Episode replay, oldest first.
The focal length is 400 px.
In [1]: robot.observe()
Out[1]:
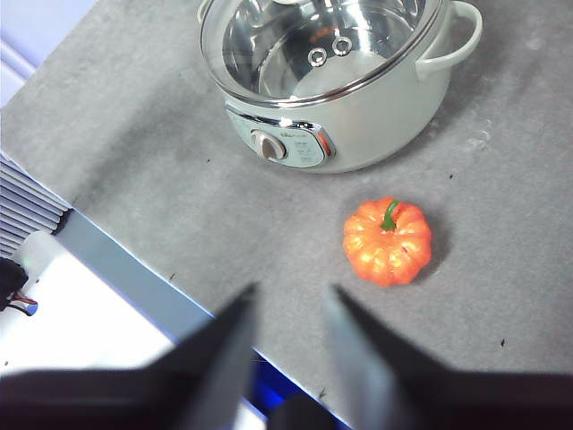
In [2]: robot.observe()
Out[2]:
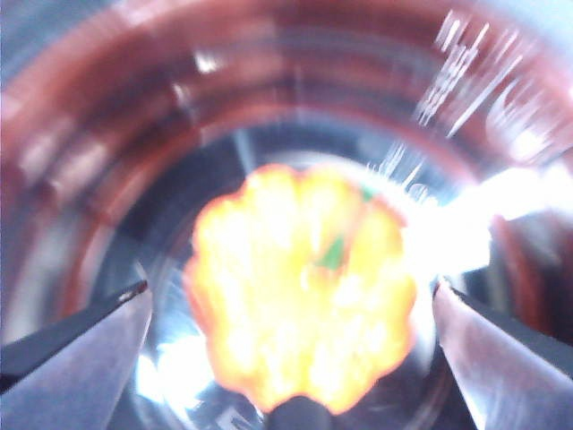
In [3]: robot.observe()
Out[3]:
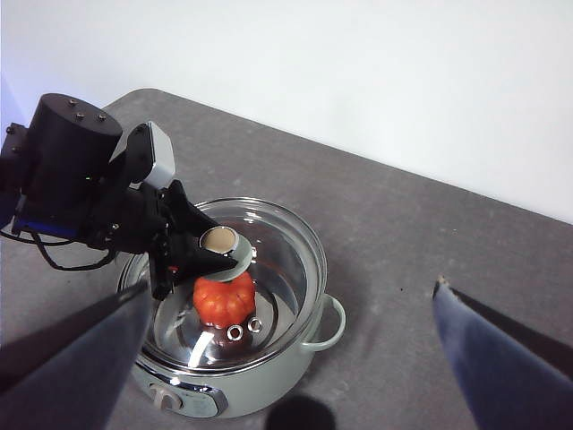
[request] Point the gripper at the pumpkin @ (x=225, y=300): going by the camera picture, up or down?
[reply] Down.
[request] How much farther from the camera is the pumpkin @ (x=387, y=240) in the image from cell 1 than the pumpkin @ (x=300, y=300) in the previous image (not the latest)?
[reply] 23.6 cm.
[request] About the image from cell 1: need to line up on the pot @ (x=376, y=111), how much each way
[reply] Right 7.4 cm, then up 2.7 cm.
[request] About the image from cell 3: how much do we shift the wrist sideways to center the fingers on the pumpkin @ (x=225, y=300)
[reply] Left 8.2 cm.
